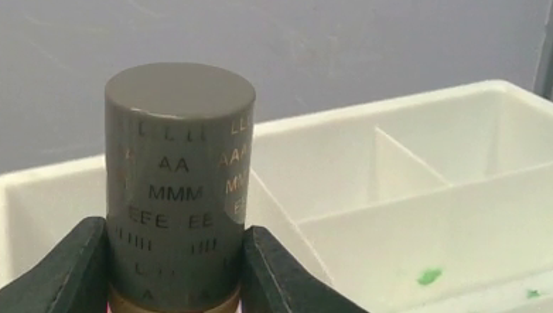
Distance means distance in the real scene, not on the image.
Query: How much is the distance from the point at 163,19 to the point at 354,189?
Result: 227 mm
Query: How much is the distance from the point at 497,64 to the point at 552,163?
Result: 367 mm
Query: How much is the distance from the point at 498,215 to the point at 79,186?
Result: 159 mm
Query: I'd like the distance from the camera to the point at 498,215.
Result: 246 mm
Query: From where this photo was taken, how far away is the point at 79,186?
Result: 225 mm
